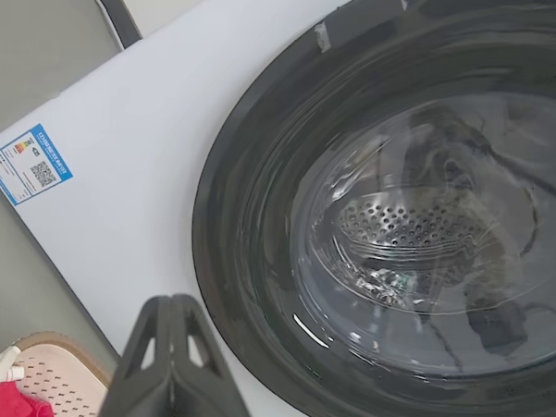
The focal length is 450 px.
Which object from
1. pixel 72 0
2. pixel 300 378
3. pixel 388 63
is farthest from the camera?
pixel 72 0

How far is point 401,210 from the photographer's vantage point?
19.32 inches

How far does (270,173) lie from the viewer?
1.392 feet

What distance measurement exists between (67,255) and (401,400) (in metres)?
0.427

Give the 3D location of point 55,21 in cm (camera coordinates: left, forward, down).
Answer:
(35.8, 72.4, -30.8)

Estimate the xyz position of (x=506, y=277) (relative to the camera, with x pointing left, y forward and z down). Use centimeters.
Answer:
(-22.3, 50.1, 7.1)

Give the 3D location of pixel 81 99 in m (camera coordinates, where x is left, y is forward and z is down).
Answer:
(0.190, 0.432, -0.108)

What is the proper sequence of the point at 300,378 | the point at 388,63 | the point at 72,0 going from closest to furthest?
the point at 388,63 < the point at 300,378 < the point at 72,0

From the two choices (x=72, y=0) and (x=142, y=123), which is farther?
(x=72, y=0)

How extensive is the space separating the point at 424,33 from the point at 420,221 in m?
0.191

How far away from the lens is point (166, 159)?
44.9cm

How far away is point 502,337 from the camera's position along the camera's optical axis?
0.518 meters

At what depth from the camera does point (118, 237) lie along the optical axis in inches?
19.48

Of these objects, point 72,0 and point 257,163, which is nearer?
point 257,163

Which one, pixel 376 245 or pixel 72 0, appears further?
pixel 72 0

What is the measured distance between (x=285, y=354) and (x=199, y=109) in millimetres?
281

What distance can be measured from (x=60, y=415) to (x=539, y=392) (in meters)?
0.499

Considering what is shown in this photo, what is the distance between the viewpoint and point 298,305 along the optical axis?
1.648 ft

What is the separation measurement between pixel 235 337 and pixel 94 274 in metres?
0.190

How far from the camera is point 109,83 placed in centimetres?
42.4

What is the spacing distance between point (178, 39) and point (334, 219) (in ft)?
0.738

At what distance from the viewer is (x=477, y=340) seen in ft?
1.731

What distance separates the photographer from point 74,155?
0.457 metres
